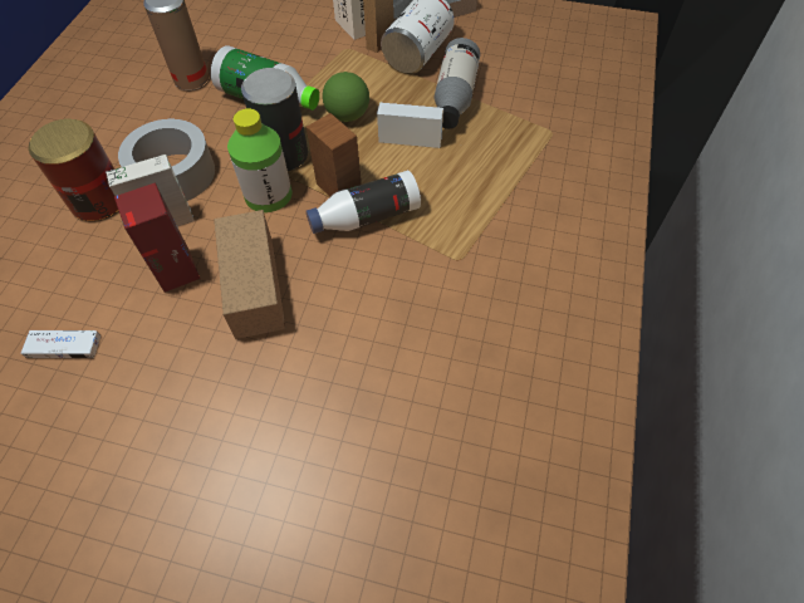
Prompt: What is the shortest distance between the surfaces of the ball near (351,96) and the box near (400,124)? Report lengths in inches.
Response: 1.0 in

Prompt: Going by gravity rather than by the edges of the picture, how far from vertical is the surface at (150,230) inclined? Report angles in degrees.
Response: 0 degrees

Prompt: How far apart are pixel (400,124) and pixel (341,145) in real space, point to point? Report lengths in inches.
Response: 5.6 in

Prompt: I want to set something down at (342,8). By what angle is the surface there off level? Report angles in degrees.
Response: 90 degrees

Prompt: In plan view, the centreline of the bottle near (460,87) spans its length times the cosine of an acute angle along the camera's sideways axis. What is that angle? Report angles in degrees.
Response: 79 degrees

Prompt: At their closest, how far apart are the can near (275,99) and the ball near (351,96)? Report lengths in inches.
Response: 2.0 in

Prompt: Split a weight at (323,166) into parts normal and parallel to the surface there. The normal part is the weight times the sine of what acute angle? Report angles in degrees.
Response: 0 degrees

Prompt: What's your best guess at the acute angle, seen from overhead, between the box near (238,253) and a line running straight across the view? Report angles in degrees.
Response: 77 degrees

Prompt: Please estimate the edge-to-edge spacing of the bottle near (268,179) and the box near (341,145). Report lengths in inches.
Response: 1.3 in

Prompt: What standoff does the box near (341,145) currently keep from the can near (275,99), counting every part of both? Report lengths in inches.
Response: 1.5 in

